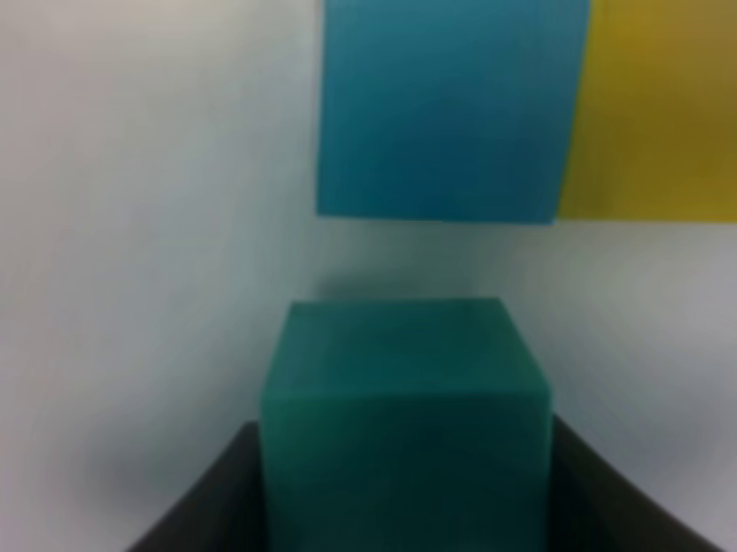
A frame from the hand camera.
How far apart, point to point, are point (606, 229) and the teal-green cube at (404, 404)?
roughly 7.7 cm

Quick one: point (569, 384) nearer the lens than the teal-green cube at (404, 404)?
no

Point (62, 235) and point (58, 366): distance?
roughly 2.9 cm

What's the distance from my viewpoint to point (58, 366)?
roughly 15.0 cm

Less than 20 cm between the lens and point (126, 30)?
yes

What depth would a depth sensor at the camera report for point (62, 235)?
roughly 14.3 cm

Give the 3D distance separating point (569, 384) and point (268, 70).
roughly 9.7 cm

